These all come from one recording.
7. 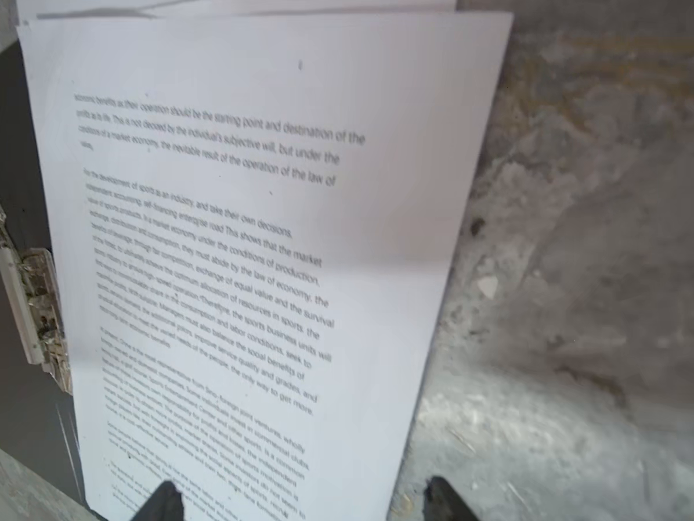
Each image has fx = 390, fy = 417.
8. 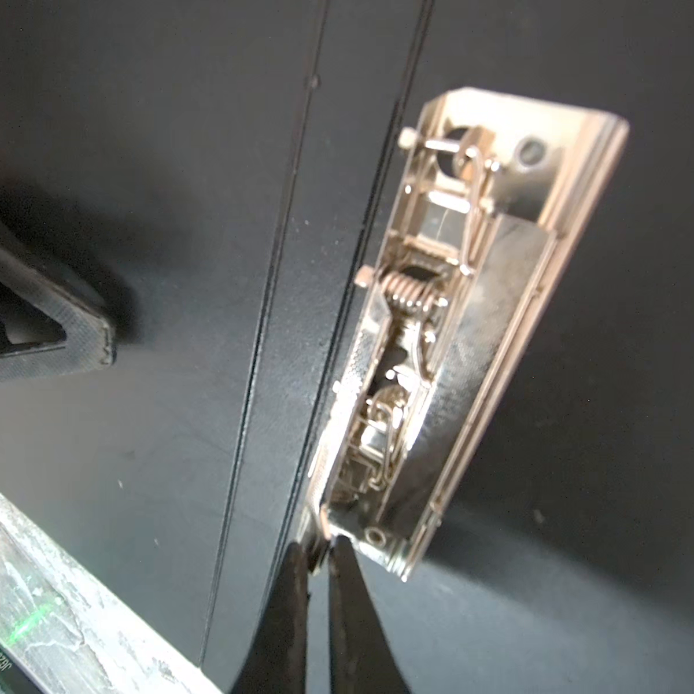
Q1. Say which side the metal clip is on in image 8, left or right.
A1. Right

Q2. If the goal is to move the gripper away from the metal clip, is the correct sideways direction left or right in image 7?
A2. Right

